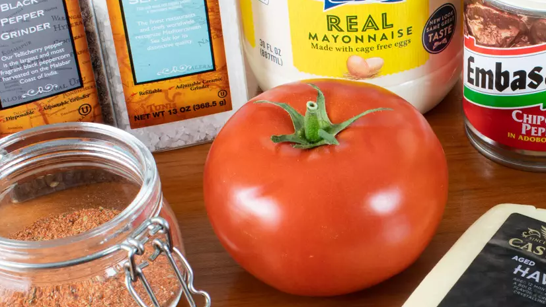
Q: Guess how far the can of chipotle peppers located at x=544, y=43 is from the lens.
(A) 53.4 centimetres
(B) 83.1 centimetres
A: (A) 53.4 centimetres
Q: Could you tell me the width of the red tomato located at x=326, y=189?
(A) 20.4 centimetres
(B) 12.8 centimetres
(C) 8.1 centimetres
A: (C) 8.1 centimetres
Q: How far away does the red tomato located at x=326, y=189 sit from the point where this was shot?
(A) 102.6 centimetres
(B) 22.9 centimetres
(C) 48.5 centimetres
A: (C) 48.5 centimetres
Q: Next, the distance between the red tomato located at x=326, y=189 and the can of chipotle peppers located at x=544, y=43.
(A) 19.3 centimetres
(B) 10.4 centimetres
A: (B) 10.4 centimetres
